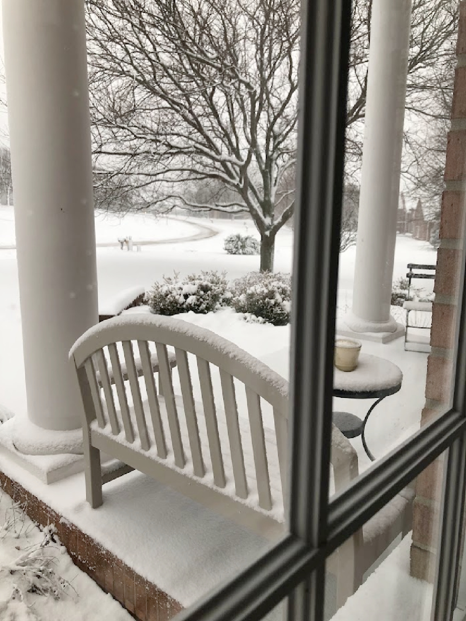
Give me the depth of the spot at pixel (155, 482). Tell me briefly.
It's roughly 2.66 metres from the lens.
Let me know whether the white wooden bench seen at (206, 430) is farther from the camera than 1 metre. True or false?
true
Identify whichever of the spot at pixel (420, 152) and the spot at pixel (313, 329) lies farther from the camera. Tell me briefly.
The farther one is the spot at pixel (420, 152).
Tell me the distance between the camera and the bench slat seen at (211, 422). Tell me briefly.
I'd estimate 2.36 metres.
What distance is the bench backrest seen at (206, 356) from the camera at? Tell me briefly.
Estimated at 2.25 metres.
What is the depth value of the spot at pixel (208, 491)? Tell me briefly.
I'd estimate 2.43 metres.
Give the 3D distance separating the bench backrest seen at (206, 356) and the bench slat seen at (211, 422). Tell me briefly.
Roughly 0.25 metres in a straight line.
